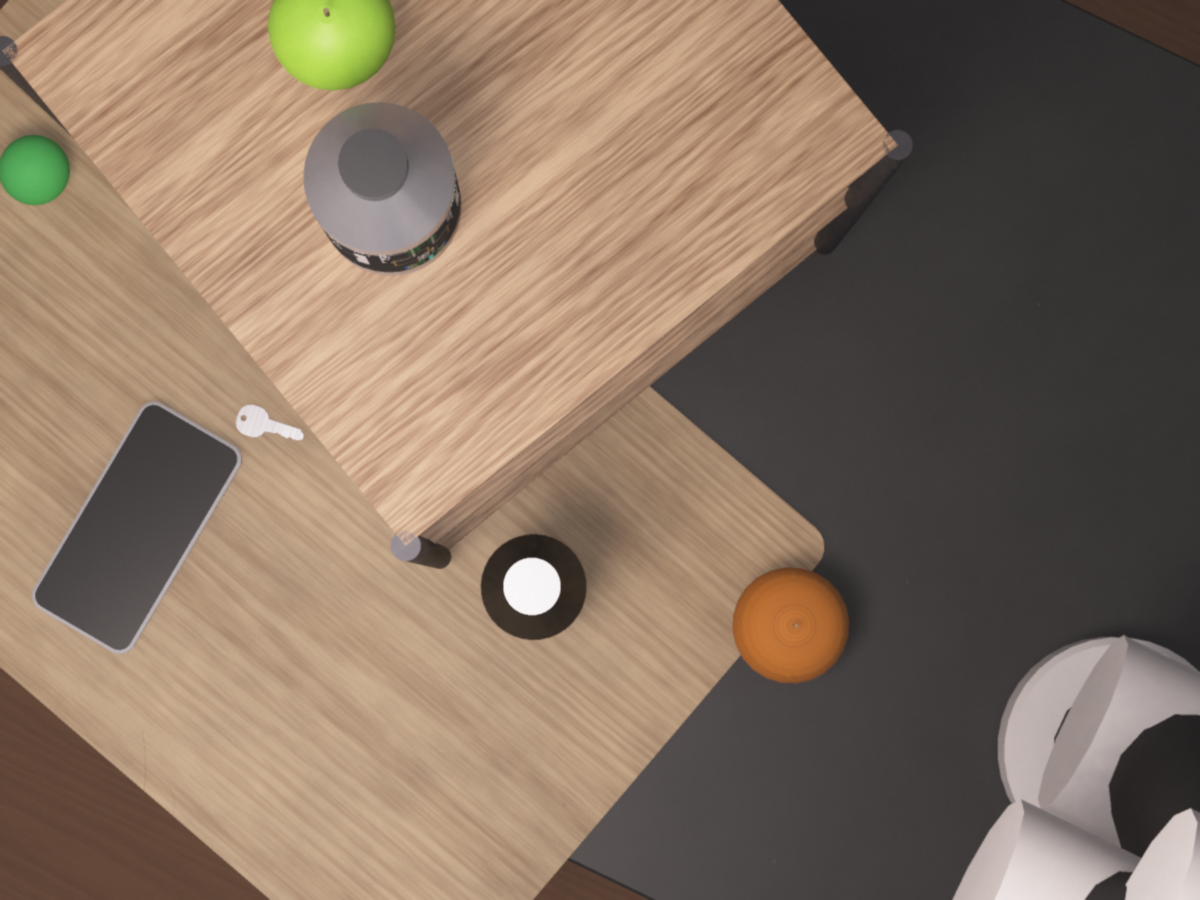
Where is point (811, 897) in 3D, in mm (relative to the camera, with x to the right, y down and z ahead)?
(129, 273, 1775)

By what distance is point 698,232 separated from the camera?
1401 millimetres

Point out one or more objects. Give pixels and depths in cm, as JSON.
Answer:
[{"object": "ball", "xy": [34, 170], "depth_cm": 174.7}]

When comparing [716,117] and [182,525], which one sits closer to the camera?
[716,117]

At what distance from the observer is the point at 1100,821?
1.560 metres

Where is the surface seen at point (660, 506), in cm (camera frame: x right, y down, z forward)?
(3.7, 3.5, 178.4)

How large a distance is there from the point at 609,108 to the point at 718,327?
1.299 feet

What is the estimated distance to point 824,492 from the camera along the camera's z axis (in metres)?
1.788

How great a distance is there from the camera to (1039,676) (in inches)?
68.91

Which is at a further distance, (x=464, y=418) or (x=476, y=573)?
(x=476, y=573)

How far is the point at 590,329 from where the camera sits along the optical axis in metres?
1.398

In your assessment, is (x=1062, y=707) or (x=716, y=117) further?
(x=1062, y=707)

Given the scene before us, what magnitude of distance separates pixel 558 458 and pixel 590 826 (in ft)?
0.739

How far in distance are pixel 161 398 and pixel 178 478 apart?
2.03 inches

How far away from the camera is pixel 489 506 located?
1776mm

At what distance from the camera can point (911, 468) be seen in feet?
5.871

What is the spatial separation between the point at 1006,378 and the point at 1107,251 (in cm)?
10.1

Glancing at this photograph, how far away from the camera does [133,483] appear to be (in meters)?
1.772
